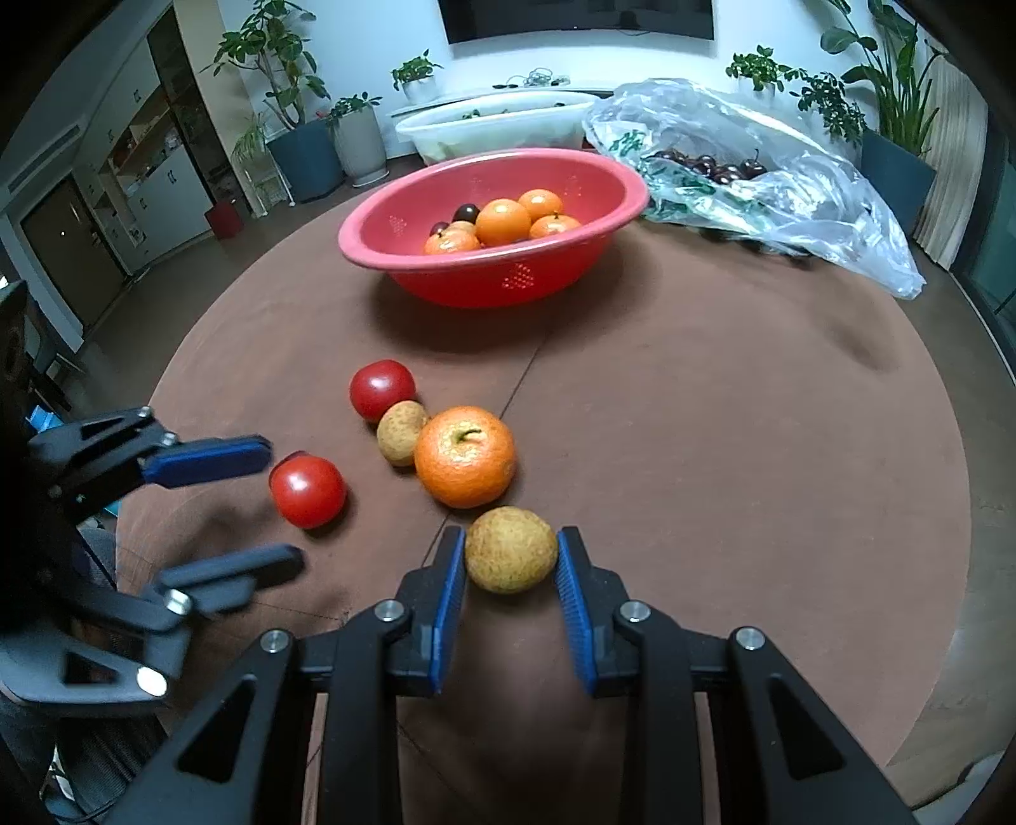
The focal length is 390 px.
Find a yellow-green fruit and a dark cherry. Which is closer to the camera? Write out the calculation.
Yellow-green fruit: at (509, 545), depth ≈ 10.6 cm
Dark cherry: at (467, 213), depth ≈ 25.4 cm
Compare the depths: 10.6 < 25.4
Closer: yellow-green fruit
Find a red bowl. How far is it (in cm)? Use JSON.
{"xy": [386, 230], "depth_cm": 23.7}
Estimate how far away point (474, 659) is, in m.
0.120
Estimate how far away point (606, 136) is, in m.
0.245
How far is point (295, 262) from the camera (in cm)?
32.8
